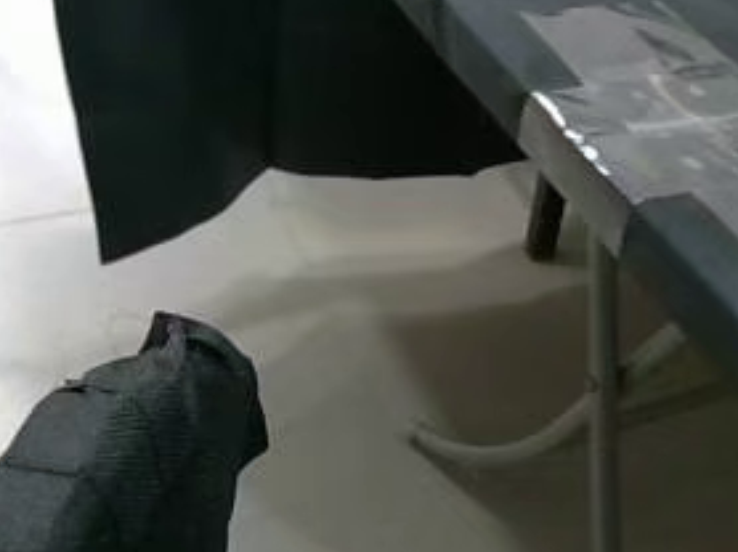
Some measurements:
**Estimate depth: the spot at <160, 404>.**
Its depth is about 8.9 centimetres.

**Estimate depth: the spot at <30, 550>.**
Its depth is about 7.2 centimetres.

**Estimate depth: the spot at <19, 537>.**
Its depth is about 7.4 centimetres.

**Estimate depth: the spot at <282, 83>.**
Its depth is about 97.6 centimetres.

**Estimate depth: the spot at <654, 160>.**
Its depth is about 27.9 centimetres.

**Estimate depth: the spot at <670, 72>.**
Its depth is about 31.8 centimetres.

